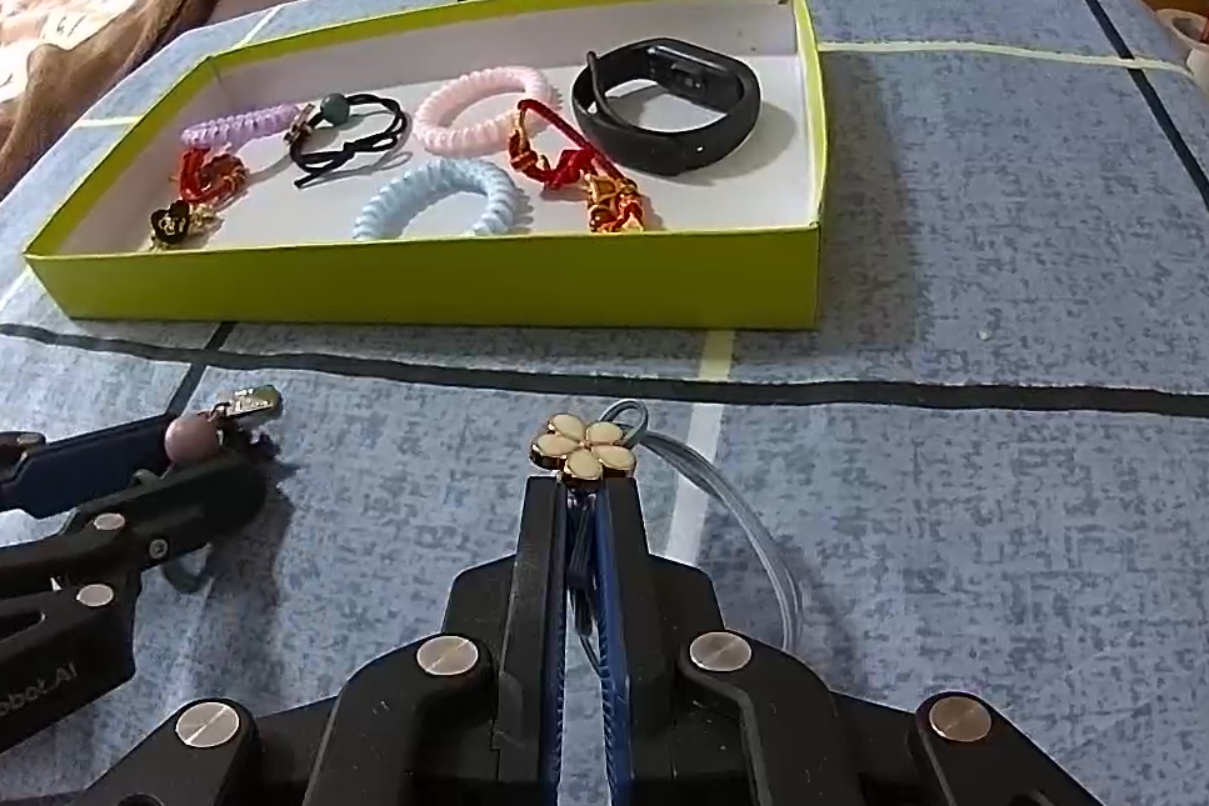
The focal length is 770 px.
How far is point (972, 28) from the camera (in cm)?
26.8
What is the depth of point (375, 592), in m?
0.156
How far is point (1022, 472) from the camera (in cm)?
14.1
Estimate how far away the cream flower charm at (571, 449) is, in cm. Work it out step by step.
True span ≈ 1.8 cm
Edges: (532, 441), (635, 462)
Span in pixels = √((635 - 532)² + (462 - 441)²) = 105 px
Distance = focal length × true span / span in pixels = 770 × 1.8 / 105 = 13.2 cm
